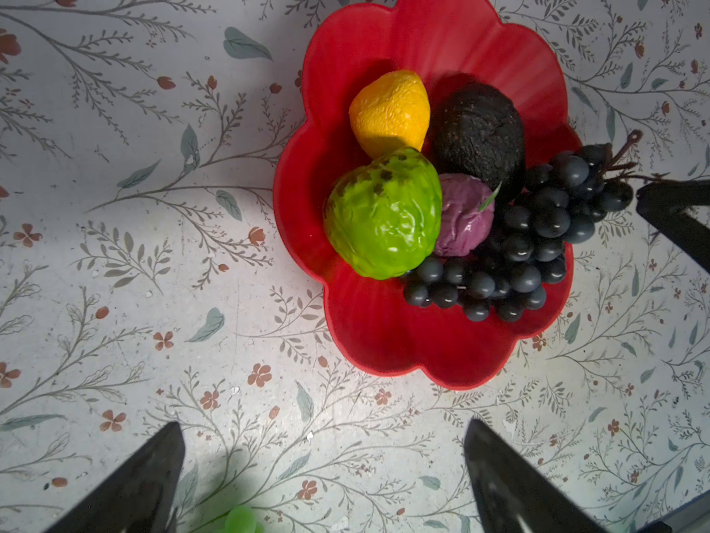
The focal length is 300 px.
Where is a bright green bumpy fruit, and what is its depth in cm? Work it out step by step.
Position in the image: (382, 208)
Endpoints: (331, 244), (441, 192)
Span in the image = √((441 - 331)² + (244 - 192)²) = 122 px
Actual span ≈ 7.1 cm
Distance = focal length × actual span / span in the image = 300 × 7.1 / 122 = 17.5 cm
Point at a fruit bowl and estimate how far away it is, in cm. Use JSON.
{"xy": [447, 39], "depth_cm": 21.3}
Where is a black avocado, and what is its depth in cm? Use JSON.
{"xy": [477, 126], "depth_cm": 20.5}
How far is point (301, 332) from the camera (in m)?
0.225
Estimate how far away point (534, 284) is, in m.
0.201
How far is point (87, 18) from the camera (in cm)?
17.4
